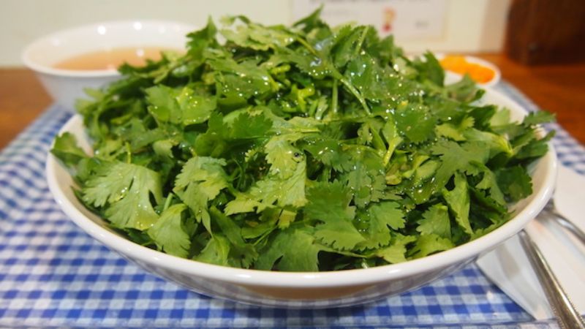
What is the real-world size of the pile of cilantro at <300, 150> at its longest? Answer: About 20.7 cm.
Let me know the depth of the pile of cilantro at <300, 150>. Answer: About 24.8 cm.
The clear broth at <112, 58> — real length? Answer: About 10.6 cm.
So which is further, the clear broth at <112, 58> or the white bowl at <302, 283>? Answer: The clear broth.
